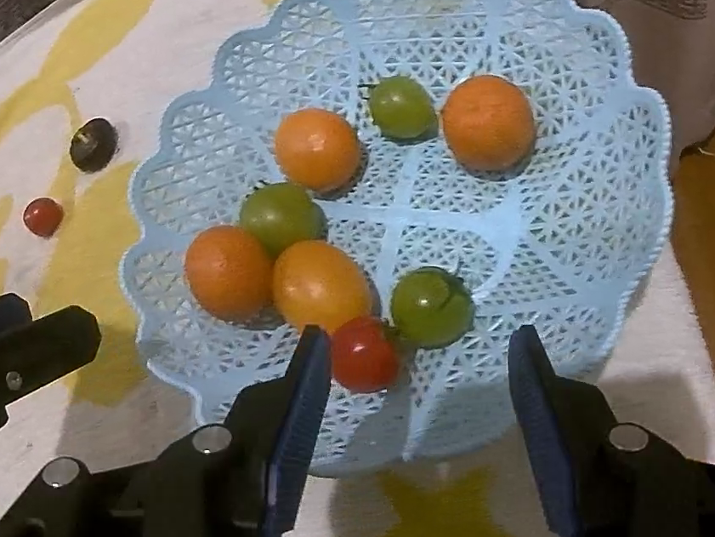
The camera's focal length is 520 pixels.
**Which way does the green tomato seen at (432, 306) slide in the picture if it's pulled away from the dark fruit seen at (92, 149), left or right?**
right

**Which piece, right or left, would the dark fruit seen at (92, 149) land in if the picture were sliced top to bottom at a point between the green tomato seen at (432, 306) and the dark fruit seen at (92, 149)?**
left

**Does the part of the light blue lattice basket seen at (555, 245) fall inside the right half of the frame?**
yes

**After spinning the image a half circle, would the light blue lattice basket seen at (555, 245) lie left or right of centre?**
left

